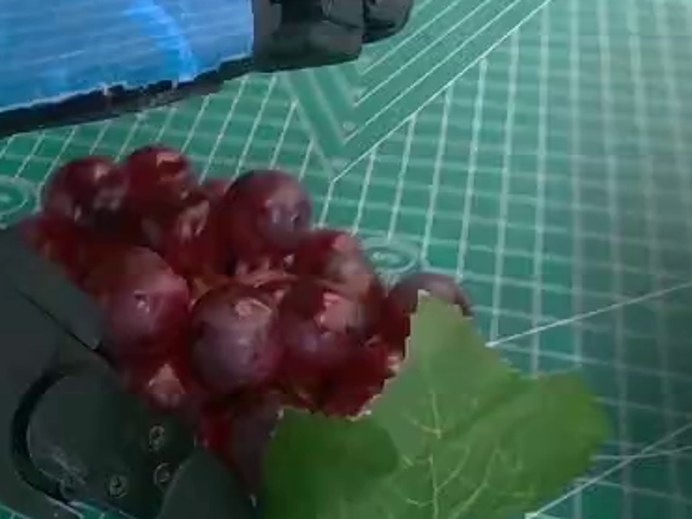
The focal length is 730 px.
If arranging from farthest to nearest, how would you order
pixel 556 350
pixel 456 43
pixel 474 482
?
pixel 456 43 > pixel 556 350 > pixel 474 482

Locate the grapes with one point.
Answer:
(234, 299)

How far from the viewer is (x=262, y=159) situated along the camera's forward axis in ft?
0.733

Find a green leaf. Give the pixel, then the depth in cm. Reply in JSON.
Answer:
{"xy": [418, 463], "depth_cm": 11.9}

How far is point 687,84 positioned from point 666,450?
0.136 metres

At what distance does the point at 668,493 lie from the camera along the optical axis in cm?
16.1

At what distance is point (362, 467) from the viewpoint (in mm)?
116

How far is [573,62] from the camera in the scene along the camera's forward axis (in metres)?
0.256

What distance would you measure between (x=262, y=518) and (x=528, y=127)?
155 mm

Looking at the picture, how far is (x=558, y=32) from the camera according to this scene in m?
0.268

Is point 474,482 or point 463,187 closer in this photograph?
point 474,482

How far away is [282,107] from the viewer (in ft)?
0.788

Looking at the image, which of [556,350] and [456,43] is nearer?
[556,350]

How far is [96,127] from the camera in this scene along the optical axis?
0.769 ft

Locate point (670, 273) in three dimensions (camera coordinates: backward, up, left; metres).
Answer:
(-0.198, -0.003, -0.083)

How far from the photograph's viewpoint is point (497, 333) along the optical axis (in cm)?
18.5

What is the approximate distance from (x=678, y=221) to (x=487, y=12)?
0.112 meters

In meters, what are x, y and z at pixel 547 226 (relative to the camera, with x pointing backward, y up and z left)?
(-0.207, 0.009, -0.055)

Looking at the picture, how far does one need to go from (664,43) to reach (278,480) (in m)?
0.219
